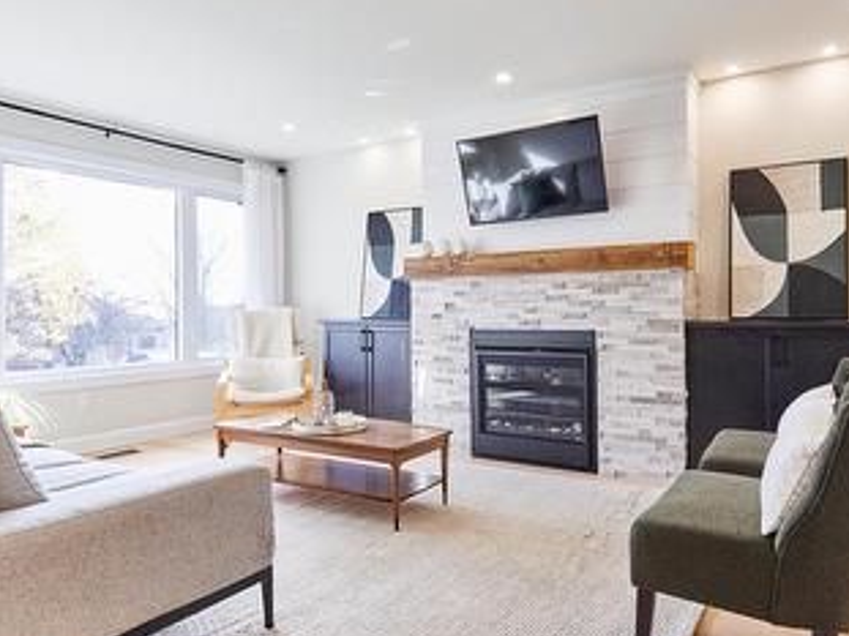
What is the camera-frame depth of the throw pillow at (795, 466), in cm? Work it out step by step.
Edges: (827, 383), (760, 532)
Physical size across the line of sight ≈ 43.4 cm
Size in the image = sqrt((827 - 760)^2 + (532 - 383)^2) = 163 px
Focal length ≈ 640 px
Depth = focal length * physical size / size in the image = 640 * 43.4 / 163 = 170.4 cm
